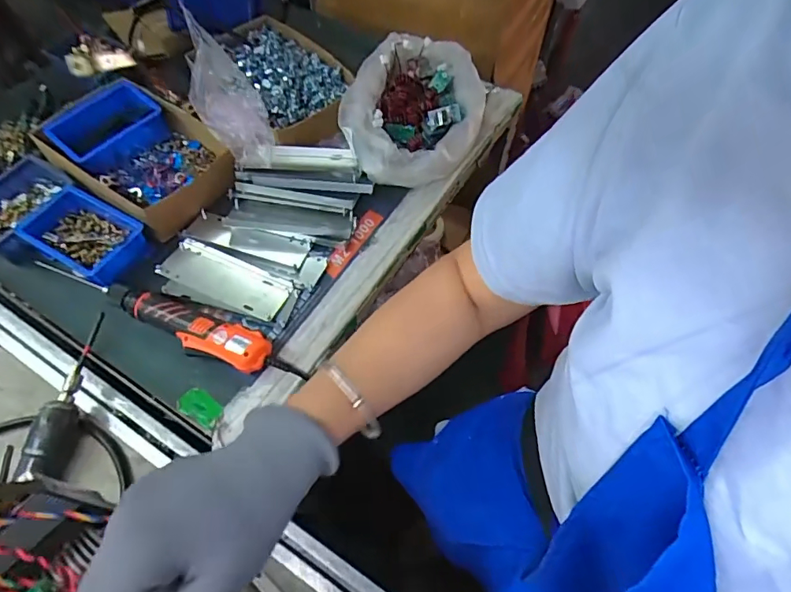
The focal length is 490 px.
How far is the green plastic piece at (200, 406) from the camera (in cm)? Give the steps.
Edges: (180, 395), (218, 420)
Physical span across the line of sight: about 5.4 cm
Span in pixels = sqrt((218 - 180)^2 + (420 - 395)^2) = 45 px
Distance = focal length * physical span / span in pixels = 490 * 5.4 / 45 = 58.8 cm
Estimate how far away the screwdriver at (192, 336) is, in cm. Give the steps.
Edges: (111, 290), (270, 355)
Physical span across the line of sight: about 22.0 cm
Span in pixels = sqrt((270 - 111)^2 + (355 - 290)^2) = 172 px
Distance = focal length * physical span / span in pixels = 490 * 22.0 / 172 = 62.7 cm
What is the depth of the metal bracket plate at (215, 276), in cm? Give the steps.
Edges: (167, 257), (279, 312)
Physical span across the line of sight: about 17.2 cm
Span in pixels = sqrt((279 - 167)^2 + (312 - 257)^2) = 125 px
Distance = focal length * physical span / span in pixels = 490 * 17.2 / 125 = 67.4 cm
